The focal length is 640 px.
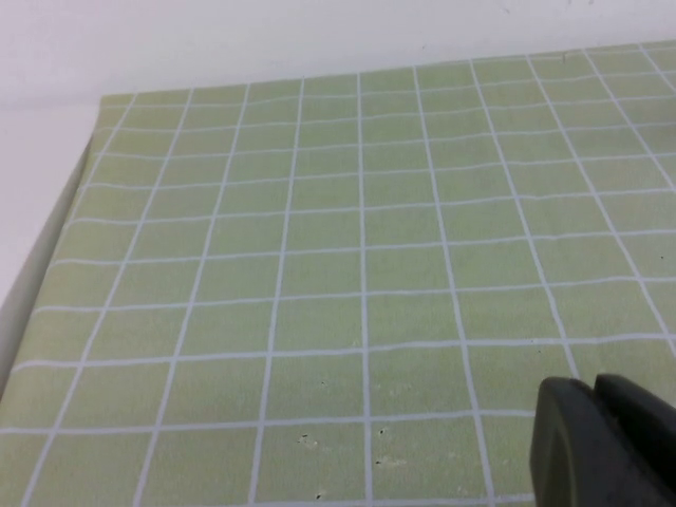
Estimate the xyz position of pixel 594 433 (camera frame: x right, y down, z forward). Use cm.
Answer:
(3.6, 2.4, 8.9)

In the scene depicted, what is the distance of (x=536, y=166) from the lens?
1.410 feet

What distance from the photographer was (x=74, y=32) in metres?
0.55

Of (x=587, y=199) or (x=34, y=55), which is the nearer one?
(x=587, y=199)

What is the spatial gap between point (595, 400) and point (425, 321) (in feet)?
0.79

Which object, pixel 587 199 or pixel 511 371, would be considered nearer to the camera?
pixel 511 371

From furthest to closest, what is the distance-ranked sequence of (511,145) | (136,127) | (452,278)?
1. (136,127)
2. (511,145)
3. (452,278)

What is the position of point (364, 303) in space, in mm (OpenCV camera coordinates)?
(17, 23, 355)

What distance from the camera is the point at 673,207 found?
38.3 cm

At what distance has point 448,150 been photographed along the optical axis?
1.499 ft

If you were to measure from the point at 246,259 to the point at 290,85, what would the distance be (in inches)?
8.90

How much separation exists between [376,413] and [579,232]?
0.17 metres

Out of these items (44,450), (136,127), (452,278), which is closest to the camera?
(44,450)

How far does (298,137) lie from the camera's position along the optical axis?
493mm

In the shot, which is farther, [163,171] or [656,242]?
[163,171]

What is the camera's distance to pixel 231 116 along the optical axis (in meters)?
0.53

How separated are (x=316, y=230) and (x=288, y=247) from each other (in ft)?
0.07

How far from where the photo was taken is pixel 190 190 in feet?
1.50

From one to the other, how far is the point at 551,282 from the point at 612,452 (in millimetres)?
279

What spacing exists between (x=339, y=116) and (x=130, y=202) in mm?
175

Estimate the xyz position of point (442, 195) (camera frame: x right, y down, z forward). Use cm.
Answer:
(7.1, -4.3, 41.9)

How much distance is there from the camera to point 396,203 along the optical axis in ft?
1.37

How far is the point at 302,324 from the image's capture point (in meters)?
0.35
